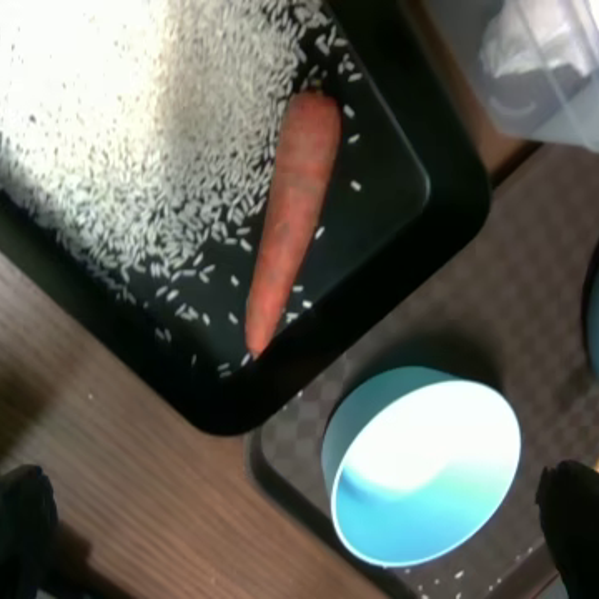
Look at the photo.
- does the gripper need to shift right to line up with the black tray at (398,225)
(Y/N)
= Y
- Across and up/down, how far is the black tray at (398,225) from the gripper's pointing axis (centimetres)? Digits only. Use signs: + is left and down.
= -5.8, 2.2
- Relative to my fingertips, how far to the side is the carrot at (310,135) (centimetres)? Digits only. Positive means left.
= -0.8
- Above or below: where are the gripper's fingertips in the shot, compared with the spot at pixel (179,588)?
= above
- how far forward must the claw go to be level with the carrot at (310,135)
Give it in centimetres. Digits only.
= 17.7
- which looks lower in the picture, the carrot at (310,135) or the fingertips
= the fingertips
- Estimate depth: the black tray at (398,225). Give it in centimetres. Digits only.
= 29.9
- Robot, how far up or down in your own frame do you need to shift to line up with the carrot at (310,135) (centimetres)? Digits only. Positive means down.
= -3.2
